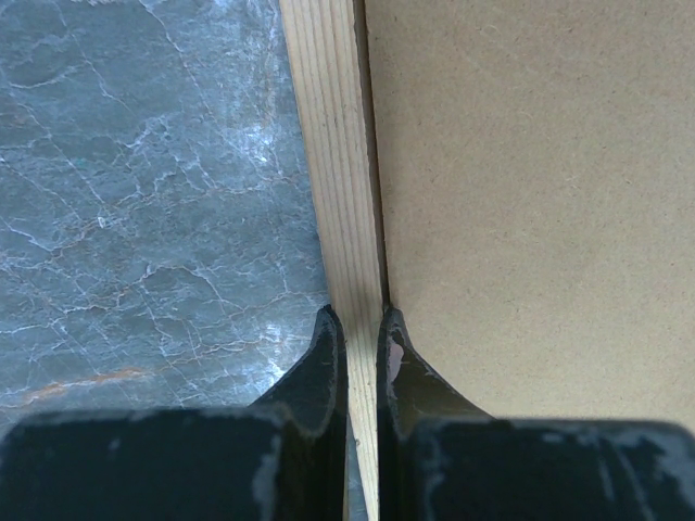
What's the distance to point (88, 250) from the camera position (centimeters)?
15.1 cm.
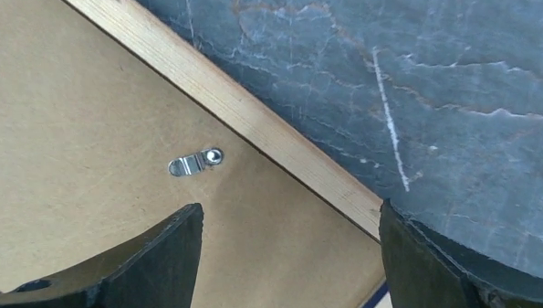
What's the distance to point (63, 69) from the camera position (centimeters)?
16.3 cm.
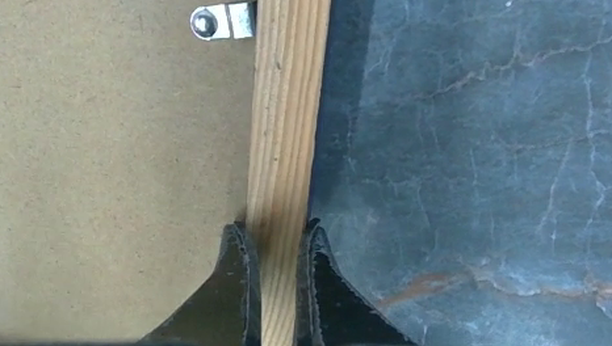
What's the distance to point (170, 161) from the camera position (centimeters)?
15.7 cm.
